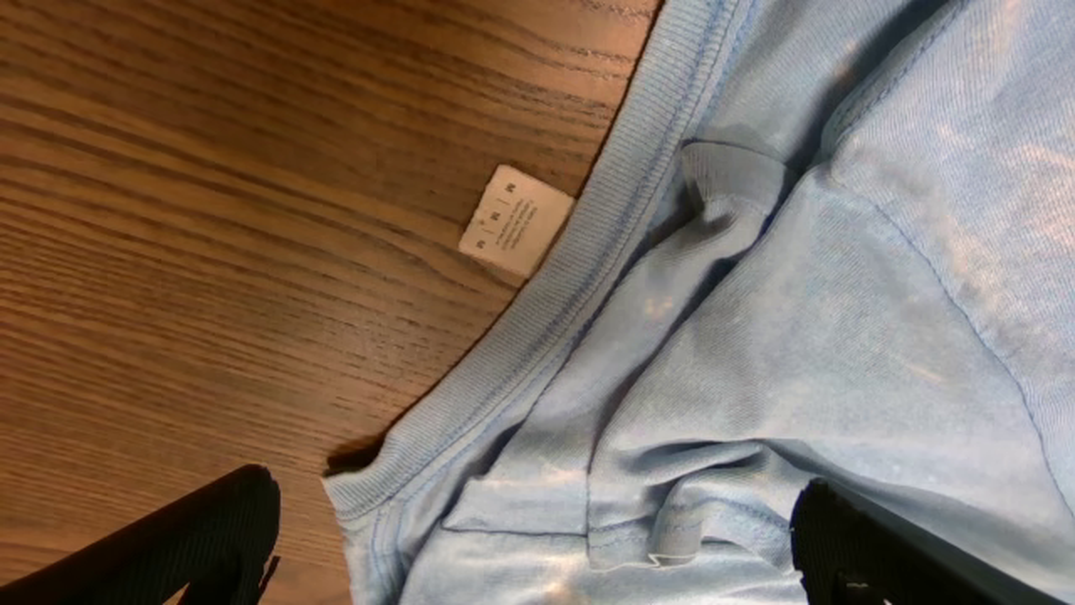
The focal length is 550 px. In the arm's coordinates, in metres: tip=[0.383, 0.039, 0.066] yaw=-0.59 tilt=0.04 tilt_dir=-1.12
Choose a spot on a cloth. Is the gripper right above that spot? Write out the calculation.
Cloth: pixel (790, 320)
Spot straight below the gripper: (527, 305)
Offset right in the picture ≈ 0.069 m
Offset up in the picture ≈ 0.004 m
Picture right, in the arm's axes = (cos(yaw), sin(yaw)) = (cos(-0.59), sin(-0.59)) = (0.831, -0.556)
Picture up, in the arm's axes = (-sin(yaw), cos(yaw)) = (0.556, 0.831)
Move = offset right × picture right + offset up × picture up = 0.069 × (0.831, -0.556) + 0.004 × (0.556, 0.831) = (0.060, -0.035) m
Goal = tip + move = (0.383, 0.039) + (0.060, -0.035) = (0.443, 0.004) m
Length of the move = √(0.060² + (-0.035)²) = 0.069 m
Lined up (within 0.02 m)? 0.069 ≥ 0.02, so no
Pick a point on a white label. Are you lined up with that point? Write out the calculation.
White label: pixel (524, 209)
Spot straight below the gripper: (527, 305)
Offset right in the picture ≈ -0.001 m
Offset up in the picture ≈ 0.029 m
Picture right, in the arm's axes = (cos(yaw), sin(yaw)) = (cos(-0.59), sin(-0.59)) = (0.831, -0.556)
Picture up, in the arm's axes = (-sin(yaw), cos(yaw)) = (0.556, 0.831)
Move = offset right × picture right + offset up × picture up = -0.001 × (0.831, -0.556) + 0.029 × (0.556, 0.831) = (0.015, 0.025) m
Goal = tip + move = (0.383, 0.039) + (0.015, 0.025) = (0.398, 0.064) m
Length of the move = √(0.015² + 0.025²) = 0.029 m
Lined up (within 0.02 m)? 0.029 ≥ 0.02, so no
